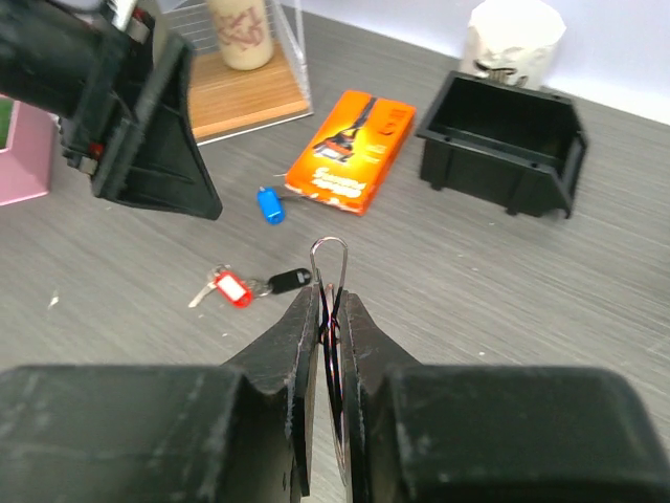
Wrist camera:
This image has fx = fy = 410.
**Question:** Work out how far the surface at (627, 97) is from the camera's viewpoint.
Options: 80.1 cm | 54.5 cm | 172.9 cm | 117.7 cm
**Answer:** 54.5 cm

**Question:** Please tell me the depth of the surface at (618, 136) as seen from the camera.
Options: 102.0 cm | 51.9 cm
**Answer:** 51.9 cm

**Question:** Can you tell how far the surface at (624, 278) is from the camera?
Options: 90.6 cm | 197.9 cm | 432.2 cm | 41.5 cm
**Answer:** 41.5 cm

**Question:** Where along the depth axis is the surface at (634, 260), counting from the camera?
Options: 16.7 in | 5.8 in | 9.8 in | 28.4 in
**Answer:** 16.7 in

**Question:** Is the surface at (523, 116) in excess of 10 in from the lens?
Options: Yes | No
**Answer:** Yes

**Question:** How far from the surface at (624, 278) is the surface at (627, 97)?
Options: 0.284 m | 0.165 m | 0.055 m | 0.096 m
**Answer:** 0.284 m

